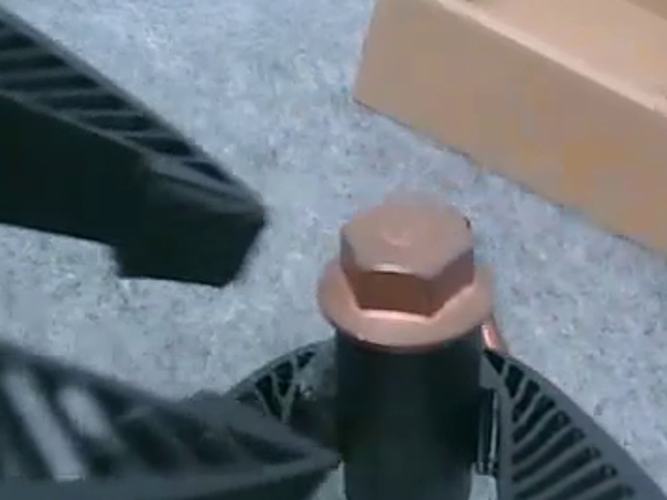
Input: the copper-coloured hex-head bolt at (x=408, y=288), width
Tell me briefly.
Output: I'd say 2 centimetres.
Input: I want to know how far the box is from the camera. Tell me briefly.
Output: About 45 centimetres.
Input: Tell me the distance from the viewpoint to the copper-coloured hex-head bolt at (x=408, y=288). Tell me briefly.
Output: 9 centimetres.
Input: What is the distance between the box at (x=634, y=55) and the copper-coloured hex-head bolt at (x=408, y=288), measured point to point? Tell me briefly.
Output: That's roughly 38 centimetres.
